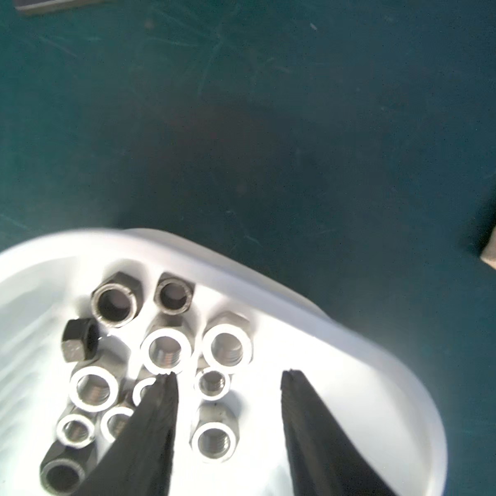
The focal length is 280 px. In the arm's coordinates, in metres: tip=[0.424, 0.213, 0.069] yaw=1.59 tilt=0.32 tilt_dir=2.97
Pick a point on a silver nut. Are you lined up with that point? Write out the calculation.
Silver nut: at (117, 296)
Where the gripper would land: (225, 337)
Offset right in the image ≈ -0.053 m
Offset up in the image ≈ 0.019 m
Image right, in the arm's axes = (cos(yaw), sin(yaw)) = (cos(1.59), sin(1.59)) = (-0.019, 1.000)
Image up, in the arm's axes = (-sin(yaw), cos(yaw)) = (-1.000, -0.019)
Move = offset right * image right + offset up * image up = -0.053 * (-0.019, 1.000) + 0.019 * (-1.000, -0.019) = (-0.018, -0.053) m
New position = tip + move = (0.424, 0.213) + (-0.018, -0.053) = (0.406, 0.160) m
Distance to move = sqrt((-0.018)^2 + (-0.053)^2) = 0.056 m
Lined up (within 0.02 m)? 0.056 >= 0.02, so no
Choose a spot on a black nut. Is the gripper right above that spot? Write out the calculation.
Black nut: at (81, 329)
Where the gripper would land: (225, 337)
Offset right in the image ≈ -0.067 m
Offset up in the image ≈ 0.008 m
Image right, in the arm's axes = (cos(yaw), sin(yaw)) = (cos(1.59), sin(1.59)) = (-0.019, 1.000)
Image up, in the arm's axes = (-sin(yaw), cos(yaw)) = (-1.000, -0.019)
Move = offset right * image right + offset up * image up = -0.067 * (-0.019, 1.000) + 0.008 * (-1.000, -0.019) = (-0.007, -0.067) m
New position = tip + move = (0.424, 0.213) + (-0.007, -0.067) = (0.417, 0.146) m
Distance to move = sqrt((-0.007)^2 + (-0.067)^2) = 0.067 m
Lined up (within 0.02 m)? 0.067 >= 0.02, so no
